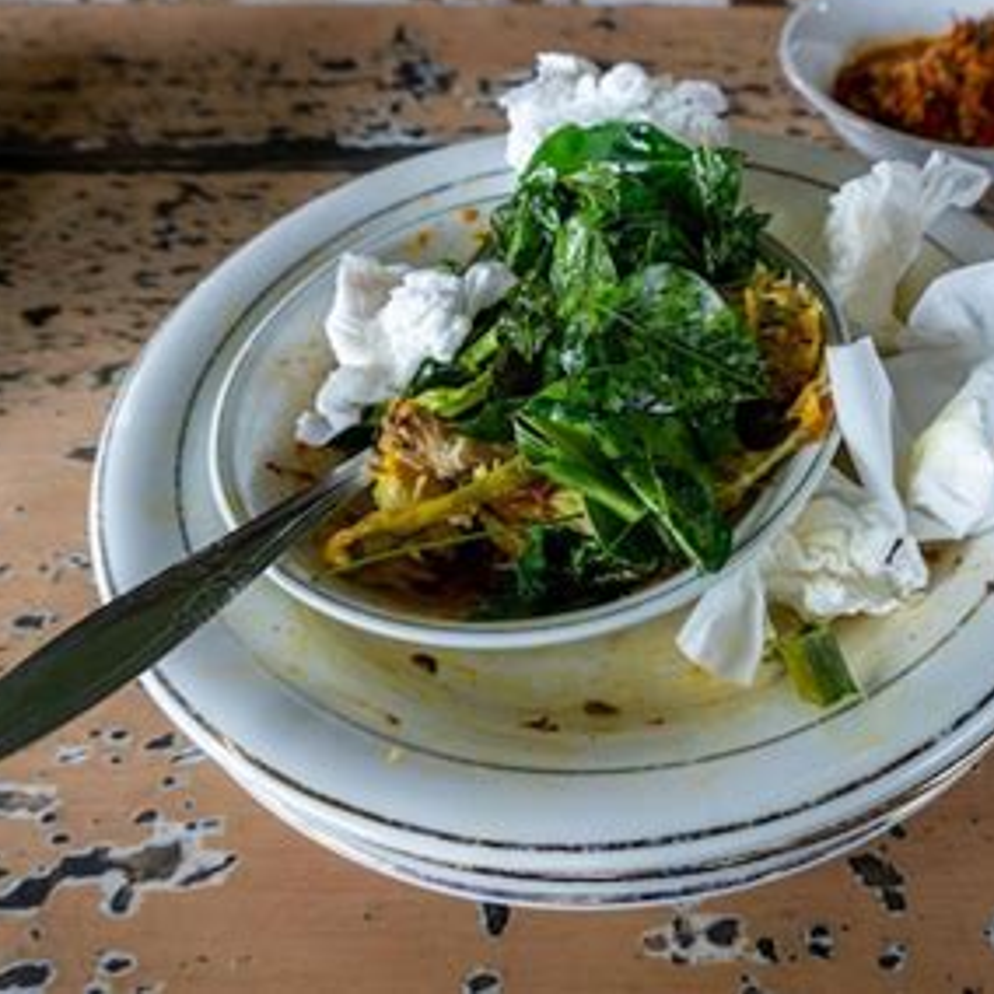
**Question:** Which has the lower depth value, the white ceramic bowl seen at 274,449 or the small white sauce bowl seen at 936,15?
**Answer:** the white ceramic bowl

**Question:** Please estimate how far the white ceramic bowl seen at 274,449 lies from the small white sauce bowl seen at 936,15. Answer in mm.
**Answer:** 288 millimetres

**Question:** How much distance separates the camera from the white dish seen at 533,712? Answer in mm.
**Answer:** 430 millimetres

